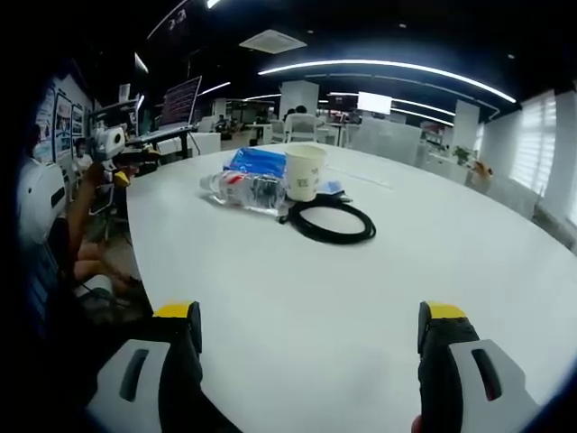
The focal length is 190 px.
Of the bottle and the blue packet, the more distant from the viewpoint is the blue packet.
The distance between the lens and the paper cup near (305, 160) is 0.281 metres.
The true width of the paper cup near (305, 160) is 0.054 metres.
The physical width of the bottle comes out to 0.054 metres.
